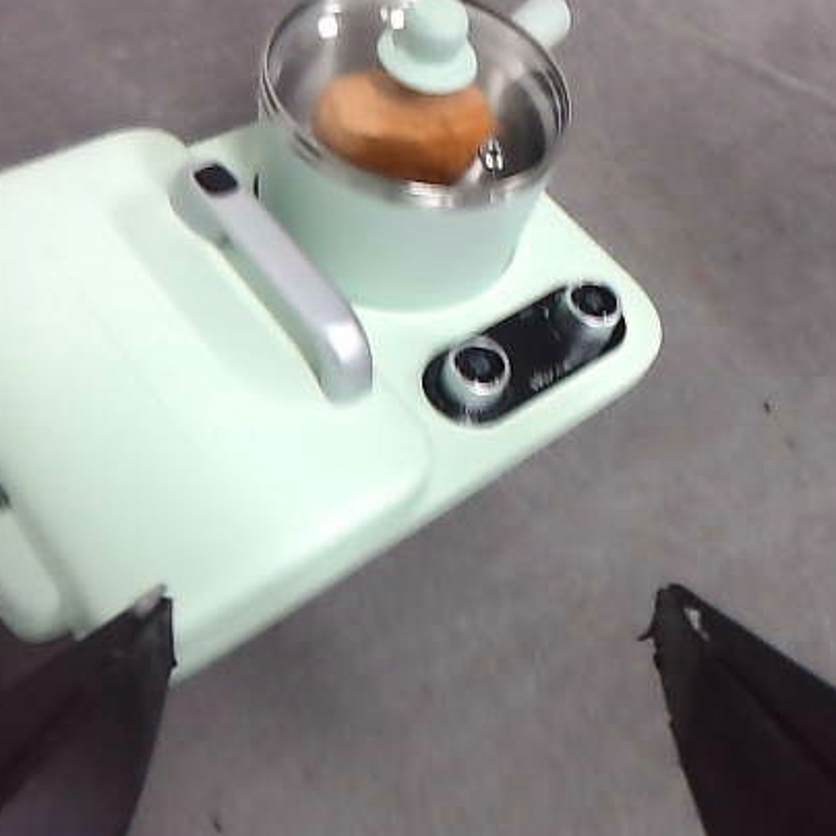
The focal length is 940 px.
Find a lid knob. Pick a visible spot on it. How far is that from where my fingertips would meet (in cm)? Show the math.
Where the fingertips would meet: pixel (422, 619), depth ≈ 12.3 cm
Lid knob: pixel (429, 56), depth ≈ 44.8 cm
Ahead = object depth − fingertip depth = 44.8 − 12.3 = 32.5 cm
Right of the fingertips ≈ 0.6 cm
Down from the fingertips ≈ -19.0 cm
Distance = √(ahead² + right² + down²) = √(32.5² + 0.6² + (-19.0)²) = 37.7 cm
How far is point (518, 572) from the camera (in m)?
0.496
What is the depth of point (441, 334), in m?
0.495
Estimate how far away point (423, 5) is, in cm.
44.9
